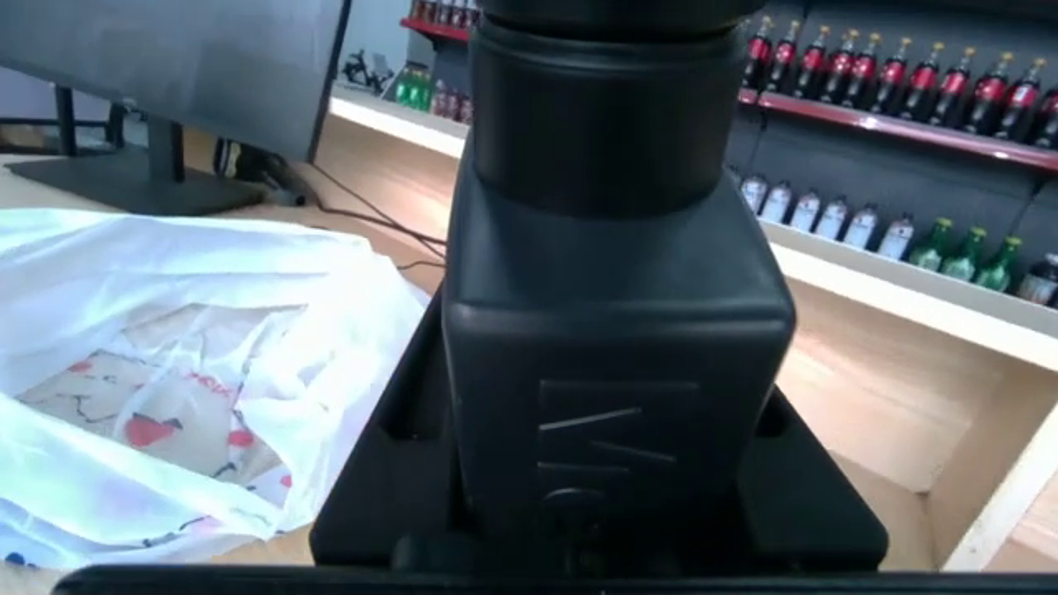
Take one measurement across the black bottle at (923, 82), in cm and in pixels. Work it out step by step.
Actual size ≈ 22.9 cm
Endpoints: (912, 119), (936, 43)
Apparent size = sqrt((936 - 912)^2 + (119 - 43)^2) = 80 px
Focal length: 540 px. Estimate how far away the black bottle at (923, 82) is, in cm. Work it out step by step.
Depth = focal length * actual size / apparent size = 540 * 22.9 / 80 = 154.6 cm
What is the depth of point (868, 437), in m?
0.465
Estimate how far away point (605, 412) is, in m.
0.062
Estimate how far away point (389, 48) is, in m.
2.445
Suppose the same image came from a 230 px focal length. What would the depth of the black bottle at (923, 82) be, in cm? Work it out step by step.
Depth = focal length * actual size / apparent size = 230 * 22.9 / 80 = 65.8 cm
